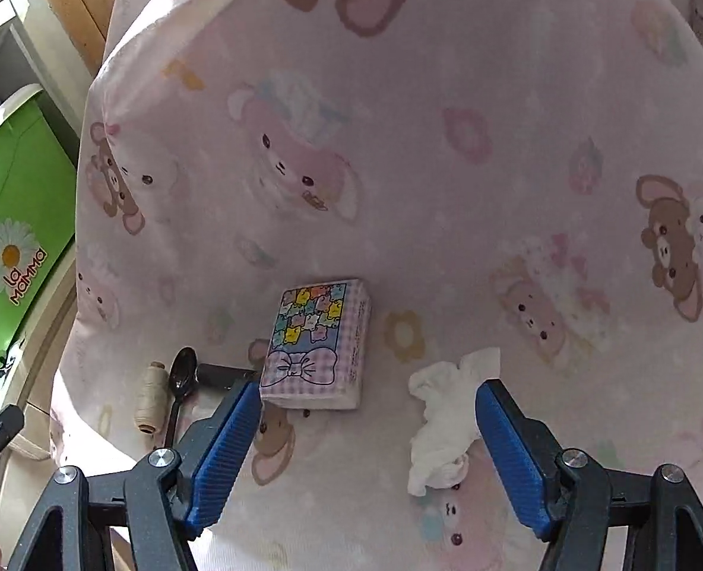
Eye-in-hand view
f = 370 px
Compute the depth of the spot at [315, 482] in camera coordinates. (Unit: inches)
6.9

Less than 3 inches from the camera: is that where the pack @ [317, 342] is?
No.

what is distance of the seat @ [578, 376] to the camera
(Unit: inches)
6.3

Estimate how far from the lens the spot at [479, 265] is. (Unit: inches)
7.6

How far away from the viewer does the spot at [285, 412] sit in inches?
8.2

